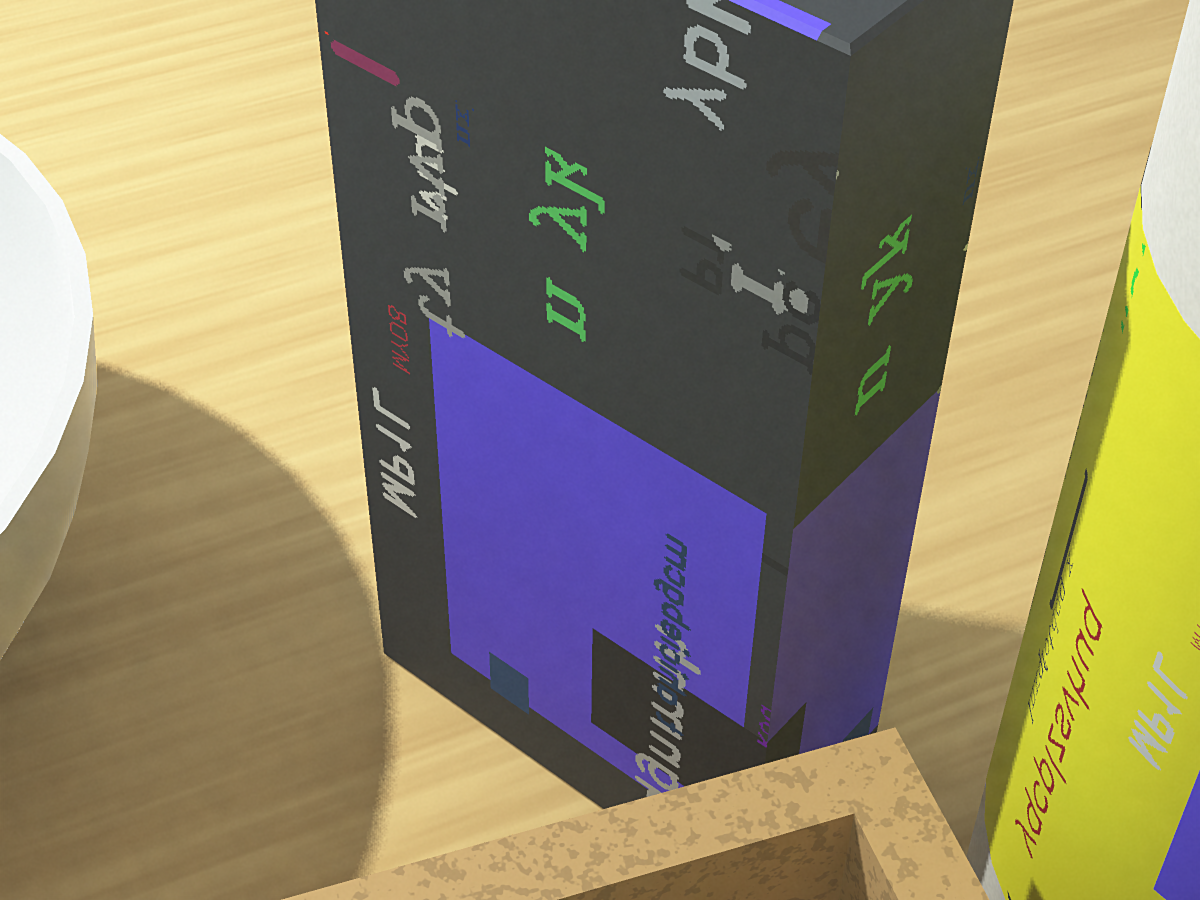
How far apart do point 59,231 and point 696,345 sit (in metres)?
0.136

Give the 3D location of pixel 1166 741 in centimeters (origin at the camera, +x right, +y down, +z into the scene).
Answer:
(6.7, 3.5, 23.6)

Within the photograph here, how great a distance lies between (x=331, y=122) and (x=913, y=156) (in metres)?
0.090

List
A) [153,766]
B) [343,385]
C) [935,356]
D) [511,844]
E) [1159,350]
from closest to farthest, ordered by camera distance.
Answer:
[1159,350] → [511,844] → [935,356] → [153,766] → [343,385]

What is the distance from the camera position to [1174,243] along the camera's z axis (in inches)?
8.16

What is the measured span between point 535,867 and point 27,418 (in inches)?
6.34

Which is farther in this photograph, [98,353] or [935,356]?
[98,353]

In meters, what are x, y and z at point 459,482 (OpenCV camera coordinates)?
(-0.022, 0.005, 0.317)

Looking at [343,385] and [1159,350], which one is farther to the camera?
[343,385]

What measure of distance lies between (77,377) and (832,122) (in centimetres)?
14.7

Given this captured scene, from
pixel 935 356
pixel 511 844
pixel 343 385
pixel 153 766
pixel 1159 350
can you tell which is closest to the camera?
pixel 1159 350

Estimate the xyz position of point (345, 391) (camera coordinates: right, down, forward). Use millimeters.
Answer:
(-54, -12, 421)

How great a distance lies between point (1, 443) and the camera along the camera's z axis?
1.222ft

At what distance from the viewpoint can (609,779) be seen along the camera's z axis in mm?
340

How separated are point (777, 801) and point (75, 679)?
16.1 centimetres

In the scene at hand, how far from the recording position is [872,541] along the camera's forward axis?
0.293 metres

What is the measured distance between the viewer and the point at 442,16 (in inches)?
9.97

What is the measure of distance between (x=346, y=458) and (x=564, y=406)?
0.432ft

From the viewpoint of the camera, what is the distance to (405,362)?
307 mm

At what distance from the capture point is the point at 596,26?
235mm

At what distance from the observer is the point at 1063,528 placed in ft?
0.828

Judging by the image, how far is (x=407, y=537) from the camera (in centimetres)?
33.9

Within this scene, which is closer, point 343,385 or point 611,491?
point 611,491
